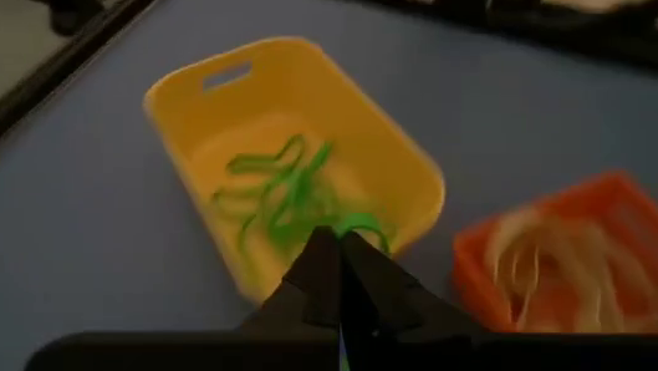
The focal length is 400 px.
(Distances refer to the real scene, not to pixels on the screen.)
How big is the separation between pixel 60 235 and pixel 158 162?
10.0 cm

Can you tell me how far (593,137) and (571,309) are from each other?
194 mm

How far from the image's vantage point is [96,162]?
357mm

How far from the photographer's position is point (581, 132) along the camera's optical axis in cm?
41.0

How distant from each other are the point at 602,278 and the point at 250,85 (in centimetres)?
31.2

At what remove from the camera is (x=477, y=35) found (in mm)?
491

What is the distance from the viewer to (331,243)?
0.317ft

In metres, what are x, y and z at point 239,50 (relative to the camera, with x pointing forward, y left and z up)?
(0.326, 0.074, 0.111)

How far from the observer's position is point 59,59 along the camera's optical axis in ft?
1.355

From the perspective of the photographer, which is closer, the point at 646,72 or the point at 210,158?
the point at 210,158

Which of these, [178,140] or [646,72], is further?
[646,72]

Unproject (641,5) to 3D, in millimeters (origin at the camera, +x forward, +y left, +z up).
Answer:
(430, -321, 186)

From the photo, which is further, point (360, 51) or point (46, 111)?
point (360, 51)

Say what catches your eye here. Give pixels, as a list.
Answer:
- thin green rubber band (358, 224)

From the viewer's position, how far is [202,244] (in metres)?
0.318

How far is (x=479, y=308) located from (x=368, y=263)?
0.744 ft

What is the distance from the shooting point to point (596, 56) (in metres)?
0.479

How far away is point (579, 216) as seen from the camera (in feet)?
1.038
